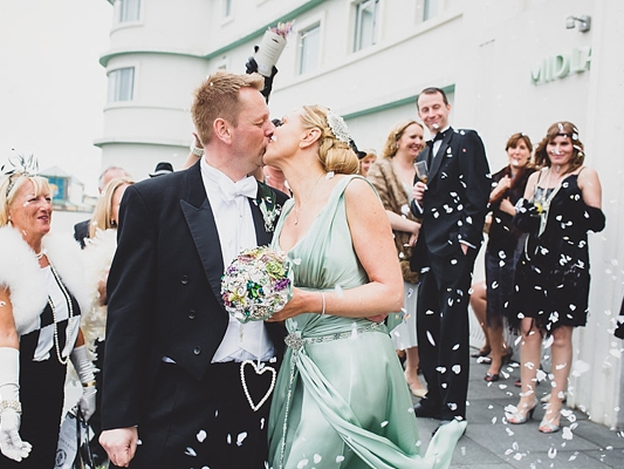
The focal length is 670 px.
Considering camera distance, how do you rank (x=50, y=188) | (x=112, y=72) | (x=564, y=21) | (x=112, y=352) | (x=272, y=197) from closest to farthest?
(x=112, y=352) < (x=272, y=197) < (x=50, y=188) < (x=564, y=21) < (x=112, y=72)

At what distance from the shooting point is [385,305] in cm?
244

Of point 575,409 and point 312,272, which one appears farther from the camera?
point 575,409

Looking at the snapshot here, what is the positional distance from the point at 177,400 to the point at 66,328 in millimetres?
1267

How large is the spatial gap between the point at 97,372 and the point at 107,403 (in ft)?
4.97

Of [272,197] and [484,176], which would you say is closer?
[272,197]

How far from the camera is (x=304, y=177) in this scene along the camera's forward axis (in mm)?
2666

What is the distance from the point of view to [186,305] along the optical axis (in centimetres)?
237

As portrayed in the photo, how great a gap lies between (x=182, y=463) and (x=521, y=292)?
3409 millimetres

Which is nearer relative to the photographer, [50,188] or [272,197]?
[272,197]

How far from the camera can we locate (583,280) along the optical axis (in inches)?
189

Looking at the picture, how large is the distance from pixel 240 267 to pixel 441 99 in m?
3.36

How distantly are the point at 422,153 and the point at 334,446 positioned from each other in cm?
325

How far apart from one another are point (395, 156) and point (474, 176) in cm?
132

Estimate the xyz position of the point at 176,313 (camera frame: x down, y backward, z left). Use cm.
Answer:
(28, -237, 48)

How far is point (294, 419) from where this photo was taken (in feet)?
8.29

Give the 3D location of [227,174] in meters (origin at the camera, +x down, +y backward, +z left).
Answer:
(-0.23, -2.59, 0.33)

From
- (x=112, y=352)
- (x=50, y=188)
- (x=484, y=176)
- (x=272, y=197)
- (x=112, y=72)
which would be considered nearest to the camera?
(x=112, y=352)

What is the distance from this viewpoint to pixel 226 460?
2.43 meters

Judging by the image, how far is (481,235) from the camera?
487 cm

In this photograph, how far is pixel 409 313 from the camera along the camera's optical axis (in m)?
6.04

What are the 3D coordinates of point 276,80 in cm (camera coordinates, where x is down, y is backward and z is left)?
(-402, -1755, 92)

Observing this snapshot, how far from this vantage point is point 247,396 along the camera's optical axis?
2.45 metres
